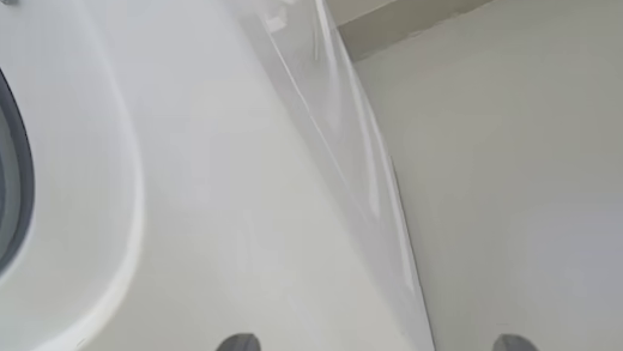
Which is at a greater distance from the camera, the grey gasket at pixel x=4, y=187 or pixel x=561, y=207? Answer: pixel x=561, y=207
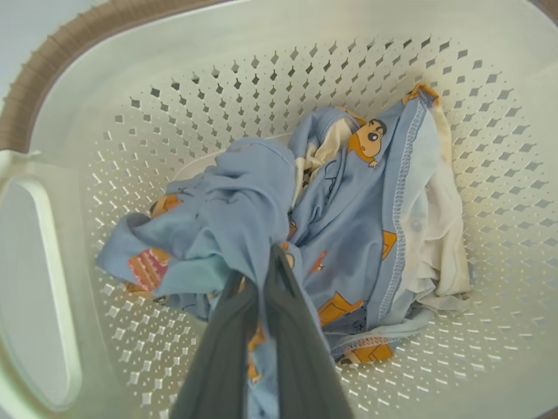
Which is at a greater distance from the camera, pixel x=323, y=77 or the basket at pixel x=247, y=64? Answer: pixel x=323, y=77
